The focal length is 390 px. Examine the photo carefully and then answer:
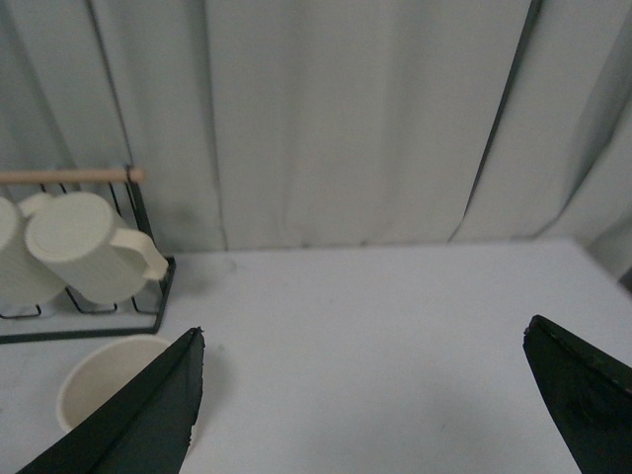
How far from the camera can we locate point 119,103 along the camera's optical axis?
39.1 centimetres

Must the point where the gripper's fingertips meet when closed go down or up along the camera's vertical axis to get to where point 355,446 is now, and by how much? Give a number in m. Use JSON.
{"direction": "down", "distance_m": 0.167}

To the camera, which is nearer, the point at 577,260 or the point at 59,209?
the point at 59,209

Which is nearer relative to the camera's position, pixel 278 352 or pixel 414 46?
pixel 414 46

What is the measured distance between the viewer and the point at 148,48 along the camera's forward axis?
0.365 m

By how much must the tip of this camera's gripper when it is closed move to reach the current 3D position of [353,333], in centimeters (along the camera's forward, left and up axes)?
(37.1, -3.6, -8.7)

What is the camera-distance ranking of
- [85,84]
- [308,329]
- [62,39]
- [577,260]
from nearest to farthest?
[62,39] → [85,84] → [308,329] → [577,260]

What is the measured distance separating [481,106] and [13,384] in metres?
0.580

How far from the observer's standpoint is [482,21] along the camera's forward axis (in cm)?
38.3

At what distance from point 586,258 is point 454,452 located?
16.78 inches

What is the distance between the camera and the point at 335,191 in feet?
1.682

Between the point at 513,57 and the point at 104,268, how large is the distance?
0.460 meters

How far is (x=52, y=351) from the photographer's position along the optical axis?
0.430 m

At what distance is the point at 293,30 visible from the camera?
37.1 cm

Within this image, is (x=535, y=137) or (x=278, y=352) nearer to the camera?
(x=278, y=352)

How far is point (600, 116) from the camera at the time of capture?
18.68 inches

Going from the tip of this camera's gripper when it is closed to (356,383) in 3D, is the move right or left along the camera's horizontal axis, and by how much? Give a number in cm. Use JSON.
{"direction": "right", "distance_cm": 3.5}

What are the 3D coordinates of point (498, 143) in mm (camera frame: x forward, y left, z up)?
(480, -223, 121)

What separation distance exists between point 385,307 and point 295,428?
0.647 ft

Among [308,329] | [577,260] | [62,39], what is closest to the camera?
[62,39]

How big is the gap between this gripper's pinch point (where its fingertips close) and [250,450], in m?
0.310

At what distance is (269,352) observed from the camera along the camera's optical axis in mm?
444

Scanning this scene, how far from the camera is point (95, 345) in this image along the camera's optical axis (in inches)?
17.24

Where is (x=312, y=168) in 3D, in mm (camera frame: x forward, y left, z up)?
(482, 5, 90)

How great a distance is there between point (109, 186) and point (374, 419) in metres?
0.363

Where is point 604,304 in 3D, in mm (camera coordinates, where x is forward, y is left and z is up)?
(534, -395, -86)

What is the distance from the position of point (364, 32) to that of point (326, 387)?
0.361 meters
